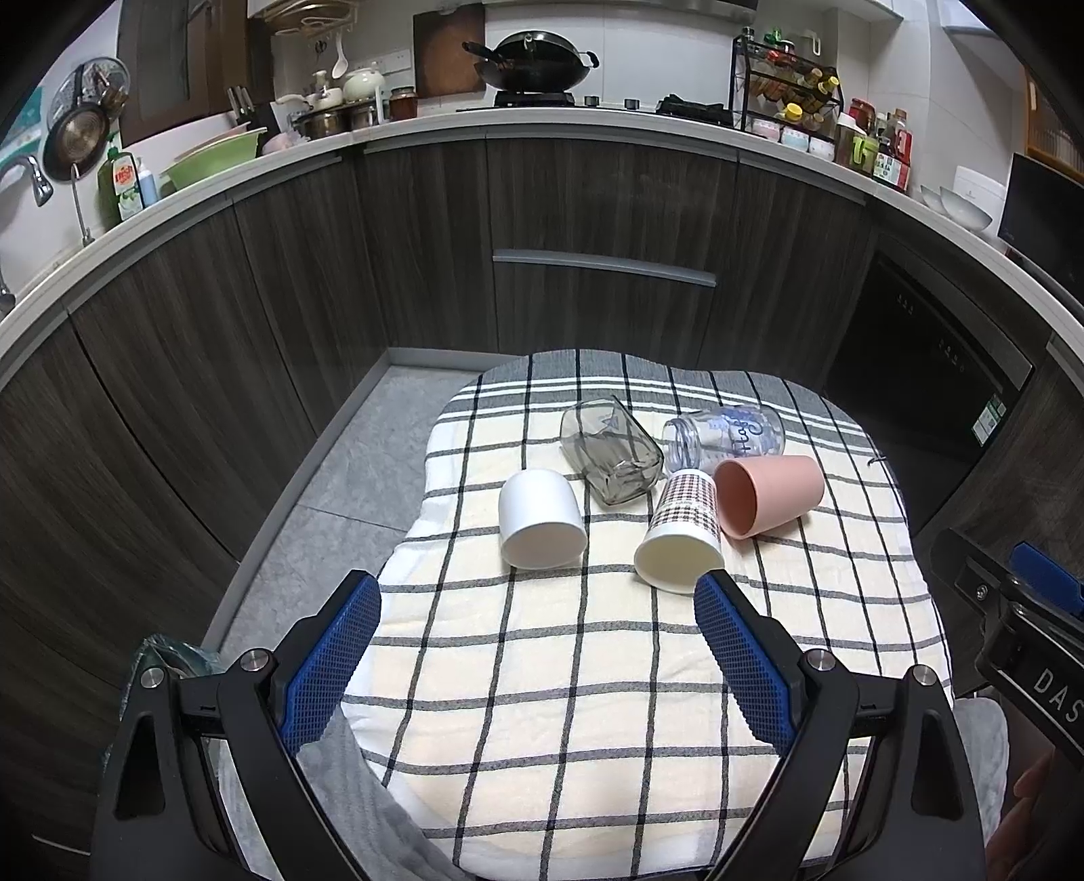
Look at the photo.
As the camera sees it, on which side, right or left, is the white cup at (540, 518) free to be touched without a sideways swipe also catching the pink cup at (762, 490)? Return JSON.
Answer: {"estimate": "left"}
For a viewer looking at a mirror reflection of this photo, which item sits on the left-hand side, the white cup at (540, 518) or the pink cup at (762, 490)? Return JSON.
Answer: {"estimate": "the pink cup"}
